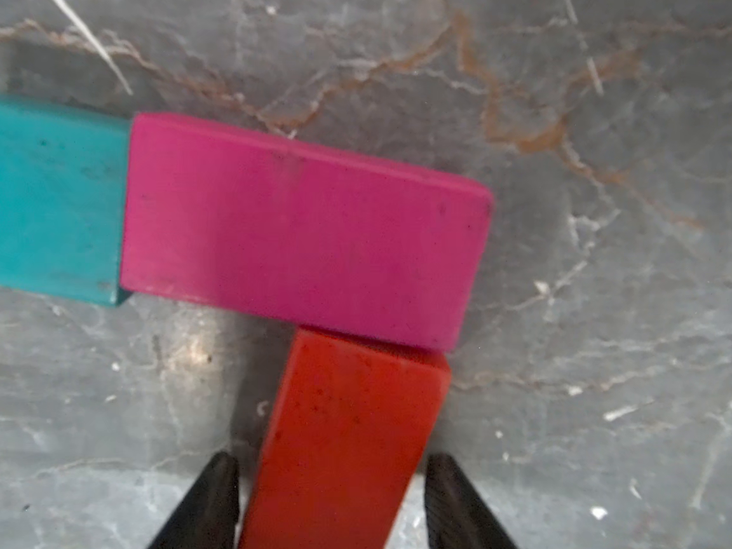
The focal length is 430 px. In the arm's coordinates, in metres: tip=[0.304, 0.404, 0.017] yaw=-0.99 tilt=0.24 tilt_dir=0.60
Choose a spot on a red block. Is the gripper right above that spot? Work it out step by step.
Red block: at (344, 460)
Spot straight below the gripper: (344, 472)
Error right in the picture ≈ 0.000 m
Error up in the picture ≈ 0.012 m
Picture right, in the arm's axes = (cos(yaw), sin(yaw)) = (cos(-0.99), sin(-0.99)) = (0.549, -0.836)
Picture up, in the arm's axes = (-sin(yaw), cos(yaw)) = (0.836, 0.549)
Move = error right * picture right + error up * picture up = 0.000 * (0.549, -0.836) + 0.012 * (0.836, 0.549) = (0.010, 0.007) m
Target = tip + move = (0.304, 0.404) + (0.010, 0.007) = (0.314, 0.411) m
Distance to move = sqrt(0.010^2 + 0.007^2) = 0.012 m
Lined up (within 0.02 m)? 0.012 < 0.02, so yes
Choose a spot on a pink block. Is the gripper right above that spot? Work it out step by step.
Pink block: at (304, 223)
Spot straight below the gripper: (344, 472)
Error right in the picture ≈ -0.007 m
Error up in the picture ≈ 0.055 m
Picture right, in the arm's axes = (cos(yaw), sin(yaw)) = (cos(-0.99), sin(-0.99)) = (0.549, -0.836)
Picture up, in the arm's axes = (-sin(yaw), cos(yaw)) = (0.836, 0.549)
Move = error right * picture right + error up * picture up = -0.007 * (0.549, -0.836) + 0.055 * (0.836, 0.549) = (0.042, 0.036) m
Target = tip + move = (0.304, 0.404) + (0.042, 0.036) = (0.346, 0.440) m
Distance to move = sqrt(0.042^2 + 0.036^2) = 0.055 m
Lined up (within 0.02 m)? 0.055 >= 0.02, so no
